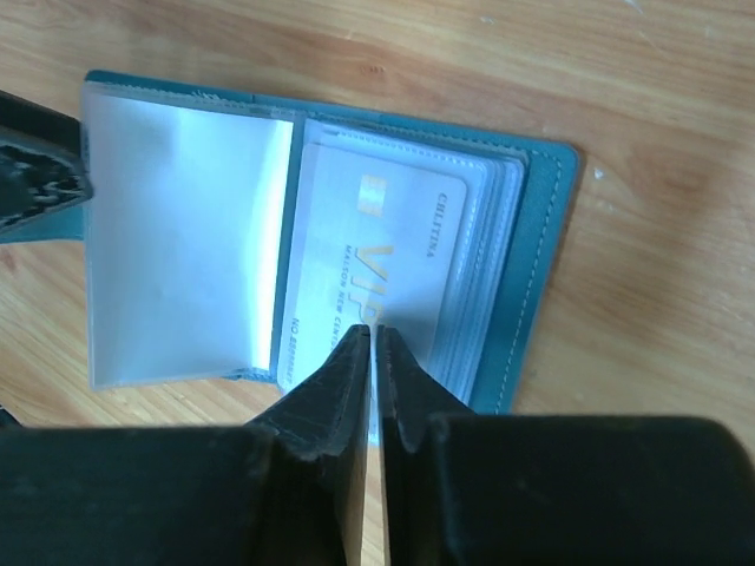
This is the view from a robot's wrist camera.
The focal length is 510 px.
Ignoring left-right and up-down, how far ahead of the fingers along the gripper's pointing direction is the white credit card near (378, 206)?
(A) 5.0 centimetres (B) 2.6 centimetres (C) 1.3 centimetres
(B)
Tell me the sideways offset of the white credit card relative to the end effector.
right: 0.7 centimetres
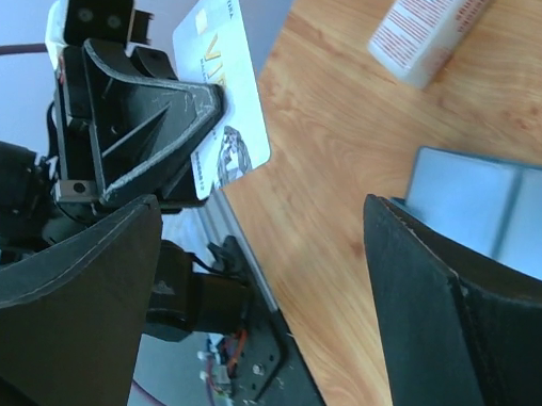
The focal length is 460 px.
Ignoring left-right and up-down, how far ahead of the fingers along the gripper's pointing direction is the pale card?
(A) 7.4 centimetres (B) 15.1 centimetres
(A)
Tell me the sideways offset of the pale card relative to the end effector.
left: 1.4 centimetres
